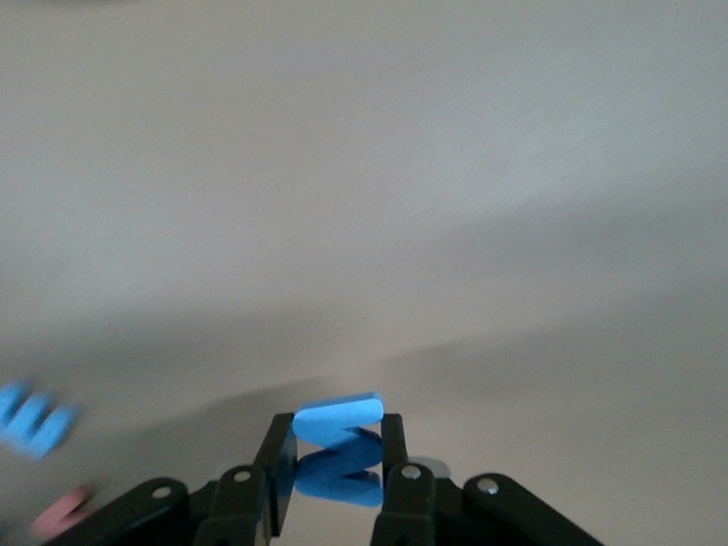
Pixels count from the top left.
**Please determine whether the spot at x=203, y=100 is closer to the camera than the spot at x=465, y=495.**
No

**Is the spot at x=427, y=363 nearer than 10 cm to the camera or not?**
No

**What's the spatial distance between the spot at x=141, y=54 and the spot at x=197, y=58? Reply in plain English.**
In the real scene, the spot at x=141, y=54 and the spot at x=197, y=58 are separated by 2.9 cm, point to point.

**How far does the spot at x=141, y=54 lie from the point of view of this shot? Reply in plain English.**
Relative to the camera, the spot at x=141, y=54 sits at a depth of 22.6 cm.

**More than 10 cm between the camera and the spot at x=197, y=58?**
Yes

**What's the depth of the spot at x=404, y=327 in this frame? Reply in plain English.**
Measured from the camera, the spot at x=404, y=327 is 24.3 cm away.

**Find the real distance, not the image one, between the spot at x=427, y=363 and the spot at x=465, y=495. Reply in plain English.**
The distance from the spot at x=427, y=363 to the spot at x=465, y=495 is 13.7 cm.

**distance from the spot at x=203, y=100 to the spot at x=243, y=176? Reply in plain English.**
The segment joining the spot at x=203, y=100 and the spot at x=243, y=176 has a length of 4.5 cm.

